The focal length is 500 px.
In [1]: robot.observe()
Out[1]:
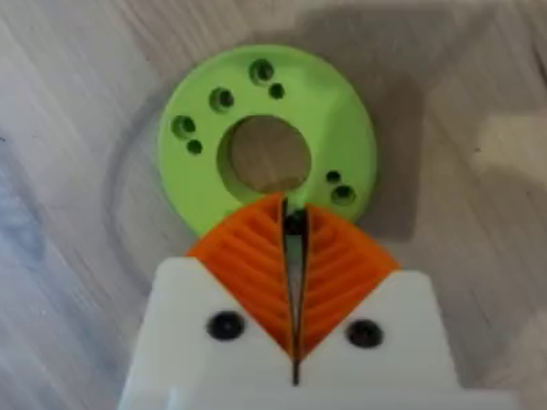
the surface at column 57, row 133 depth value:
22.7 cm
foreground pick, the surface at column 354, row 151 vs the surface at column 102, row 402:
The surface at column 354, row 151
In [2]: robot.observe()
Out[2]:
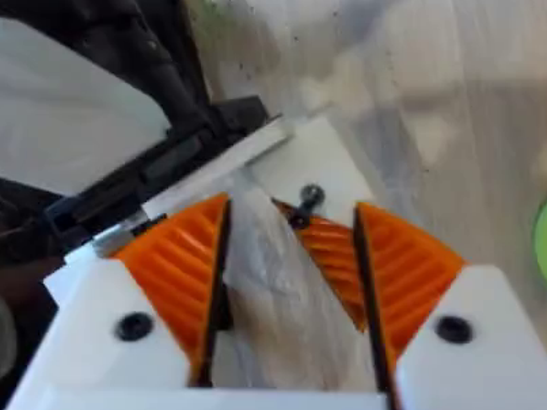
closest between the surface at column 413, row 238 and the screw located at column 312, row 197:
The surface at column 413, row 238
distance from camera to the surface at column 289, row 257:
41.7 cm
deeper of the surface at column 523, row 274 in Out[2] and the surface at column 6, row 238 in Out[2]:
The surface at column 6, row 238 in Out[2]
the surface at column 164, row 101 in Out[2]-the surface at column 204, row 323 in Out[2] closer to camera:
The surface at column 204, row 323 in Out[2]
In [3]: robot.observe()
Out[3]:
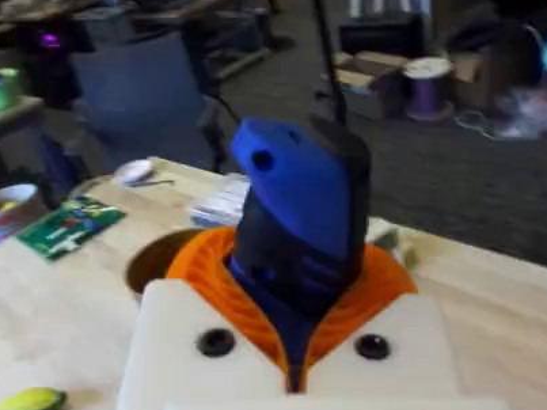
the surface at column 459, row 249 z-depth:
68.8 cm
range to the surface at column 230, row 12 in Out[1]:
20.1 cm
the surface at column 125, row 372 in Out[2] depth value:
11.1 cm
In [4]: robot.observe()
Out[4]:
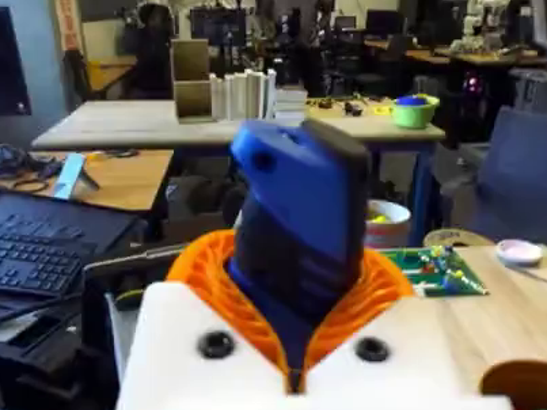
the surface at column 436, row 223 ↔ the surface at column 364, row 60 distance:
352.2 cm
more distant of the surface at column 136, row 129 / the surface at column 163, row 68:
The surface at column 163, row 68
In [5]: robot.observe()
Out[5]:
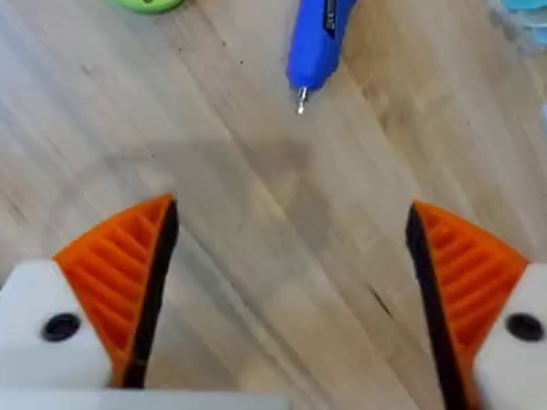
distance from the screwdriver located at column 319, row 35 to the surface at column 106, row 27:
18.9 cm
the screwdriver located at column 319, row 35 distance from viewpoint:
44.7 cm
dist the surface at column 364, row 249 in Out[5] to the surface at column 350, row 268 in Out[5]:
2.6 cm
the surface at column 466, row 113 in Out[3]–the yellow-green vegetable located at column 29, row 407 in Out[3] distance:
312.1 cm
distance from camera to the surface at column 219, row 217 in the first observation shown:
21.3 cm
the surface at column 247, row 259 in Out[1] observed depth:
16.8 cm
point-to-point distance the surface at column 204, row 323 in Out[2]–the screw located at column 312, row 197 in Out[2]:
8.8 cm
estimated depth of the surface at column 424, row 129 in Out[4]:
231.2 cm
